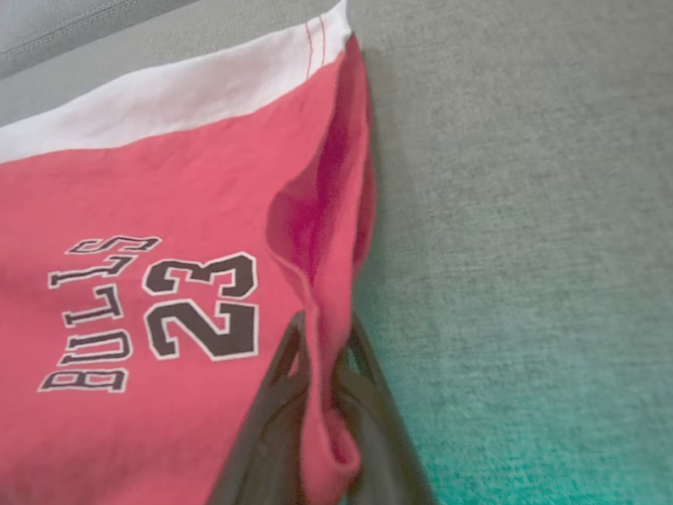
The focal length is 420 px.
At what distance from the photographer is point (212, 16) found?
0.781 ft

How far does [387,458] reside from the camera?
0.060 m

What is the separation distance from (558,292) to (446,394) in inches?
1.44

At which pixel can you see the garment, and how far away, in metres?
(29, 289), 0.125 metres

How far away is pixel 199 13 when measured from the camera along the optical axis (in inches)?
9.79

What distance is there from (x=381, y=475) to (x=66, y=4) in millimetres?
565

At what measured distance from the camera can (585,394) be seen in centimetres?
8.8

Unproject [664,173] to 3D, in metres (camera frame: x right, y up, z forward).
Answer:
(0.084, 0.020, 0.110)

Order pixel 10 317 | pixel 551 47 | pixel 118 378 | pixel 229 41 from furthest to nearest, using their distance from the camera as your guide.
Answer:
pixel 229 41
pixel 551 47
pixel 10 317
pixel 118 378

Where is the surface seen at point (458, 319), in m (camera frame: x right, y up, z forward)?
(0.030, -0.016, 0.102)

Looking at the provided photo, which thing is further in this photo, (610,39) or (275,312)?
(610,39)

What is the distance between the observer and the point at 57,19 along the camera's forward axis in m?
0.442

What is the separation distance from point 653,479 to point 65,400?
0.133 metres

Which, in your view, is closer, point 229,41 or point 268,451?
point 268,451

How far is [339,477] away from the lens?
0.063 m

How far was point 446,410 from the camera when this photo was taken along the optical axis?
0.303 feet

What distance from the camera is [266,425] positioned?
0.067 m

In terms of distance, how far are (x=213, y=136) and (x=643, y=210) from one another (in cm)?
13.2
